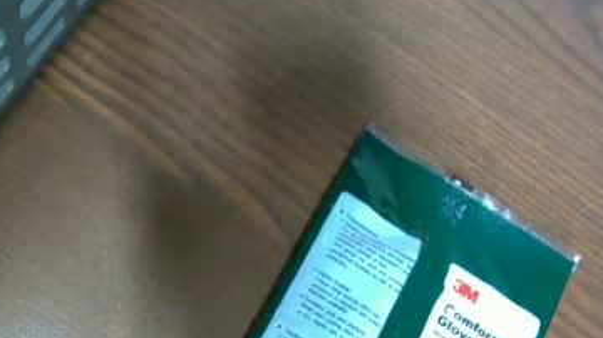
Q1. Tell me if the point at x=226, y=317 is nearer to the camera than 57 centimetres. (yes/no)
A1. Yes.

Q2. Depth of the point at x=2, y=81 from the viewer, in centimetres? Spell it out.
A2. Twenty centimetres.

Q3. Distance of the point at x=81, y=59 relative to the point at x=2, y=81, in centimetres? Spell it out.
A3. Eight centimetres.

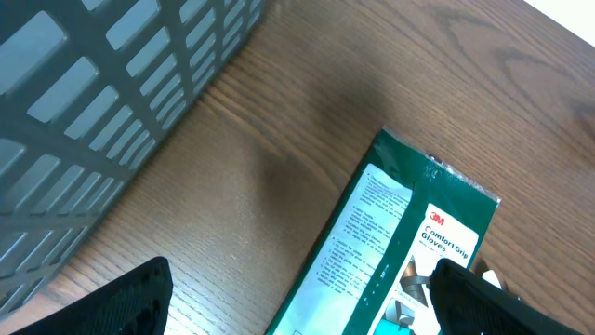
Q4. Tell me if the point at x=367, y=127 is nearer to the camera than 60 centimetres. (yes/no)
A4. Yes.

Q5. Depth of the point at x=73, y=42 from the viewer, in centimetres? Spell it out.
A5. Ten centimetres.

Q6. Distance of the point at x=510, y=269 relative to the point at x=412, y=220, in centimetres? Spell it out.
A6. Twelve centimetres.

